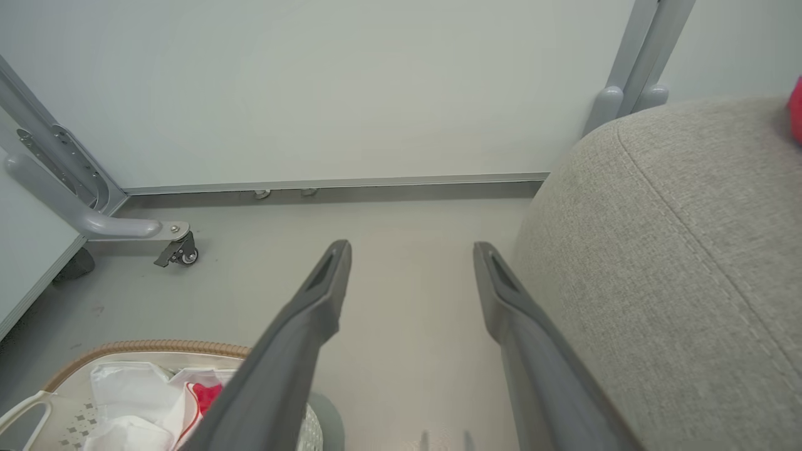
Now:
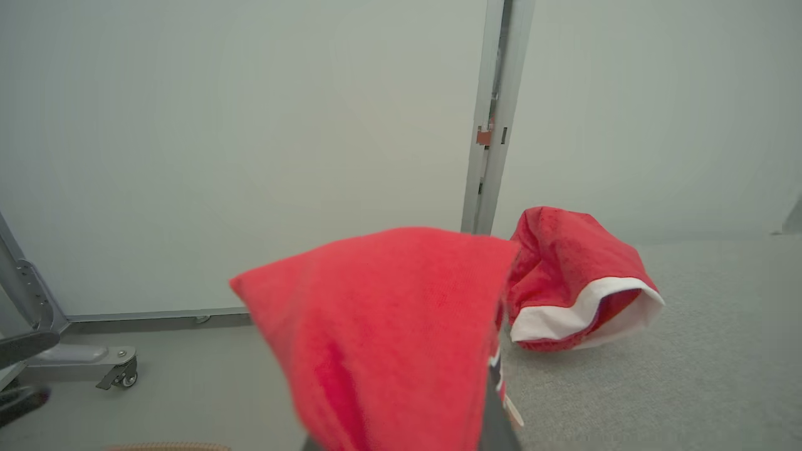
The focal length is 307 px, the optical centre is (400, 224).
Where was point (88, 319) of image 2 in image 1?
[144, 192]
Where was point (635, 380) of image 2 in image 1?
out of view
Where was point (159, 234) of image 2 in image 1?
[184, 83]
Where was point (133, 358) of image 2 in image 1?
[188, 234]
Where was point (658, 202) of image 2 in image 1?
out of view
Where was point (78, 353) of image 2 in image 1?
[131, 227]
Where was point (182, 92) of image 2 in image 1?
out of view
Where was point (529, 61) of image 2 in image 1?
out of view
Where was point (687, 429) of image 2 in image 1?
out of view
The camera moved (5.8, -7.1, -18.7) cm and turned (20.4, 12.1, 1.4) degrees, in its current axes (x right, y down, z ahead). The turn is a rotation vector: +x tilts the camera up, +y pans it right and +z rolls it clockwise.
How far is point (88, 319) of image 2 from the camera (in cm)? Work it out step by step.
In image 1: (144, 192)
Lens distortion: too large to triangulate
Estimated depth ≈ 69.2 cm
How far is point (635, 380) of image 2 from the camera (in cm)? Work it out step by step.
In image 1: out of view, so can't triangulate
Estimated depth ≈ 25.8 cm
